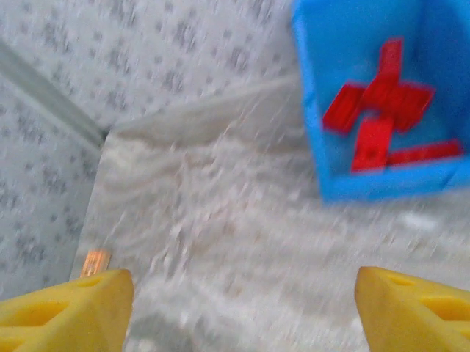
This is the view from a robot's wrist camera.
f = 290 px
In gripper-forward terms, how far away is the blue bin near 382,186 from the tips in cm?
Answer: roughly 16.0 cm
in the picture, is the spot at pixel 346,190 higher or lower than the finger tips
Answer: higher
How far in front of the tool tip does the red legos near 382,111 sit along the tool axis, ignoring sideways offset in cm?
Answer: roughly 26.0 cm
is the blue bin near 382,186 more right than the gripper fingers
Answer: yes
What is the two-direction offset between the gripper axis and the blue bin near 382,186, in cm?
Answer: 12.5 cm right and 4.7 cm down
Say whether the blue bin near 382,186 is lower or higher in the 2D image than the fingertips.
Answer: higher
